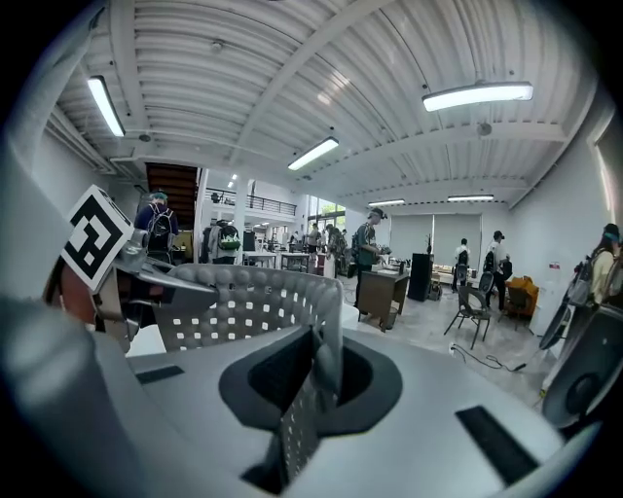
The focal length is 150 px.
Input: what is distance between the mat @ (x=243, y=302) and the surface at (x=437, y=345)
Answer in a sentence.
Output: It comes to 2.11 meters.
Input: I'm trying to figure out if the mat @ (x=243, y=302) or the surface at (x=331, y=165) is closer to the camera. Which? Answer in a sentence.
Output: The mat @ (x=243, y=302) is nearer the lens.
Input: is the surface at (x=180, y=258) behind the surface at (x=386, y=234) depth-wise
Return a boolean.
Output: False
